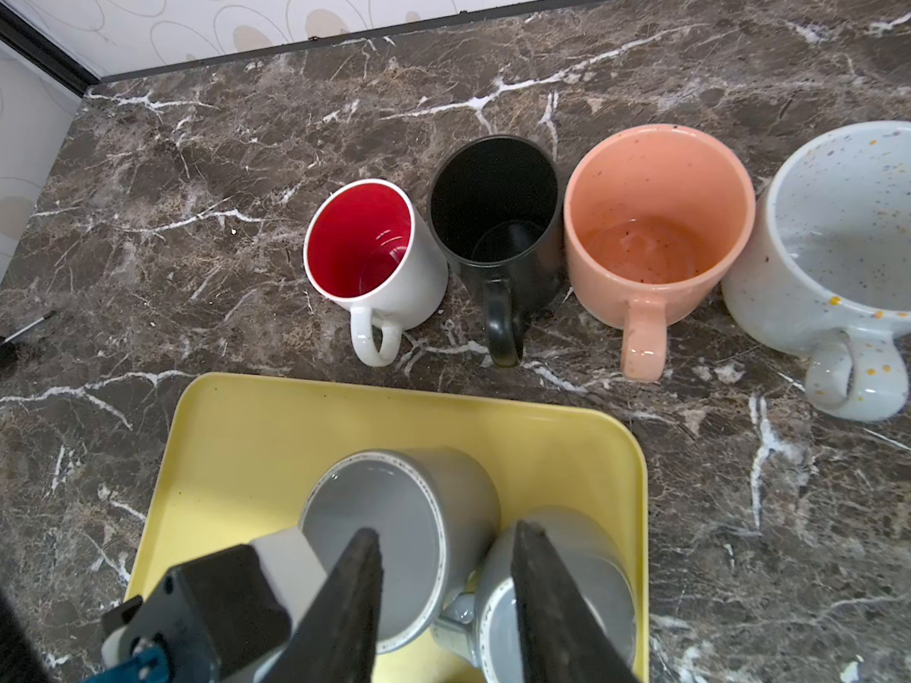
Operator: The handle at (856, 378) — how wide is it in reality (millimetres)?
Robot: 45 millimeters
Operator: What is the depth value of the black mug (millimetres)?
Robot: 305 millimeters
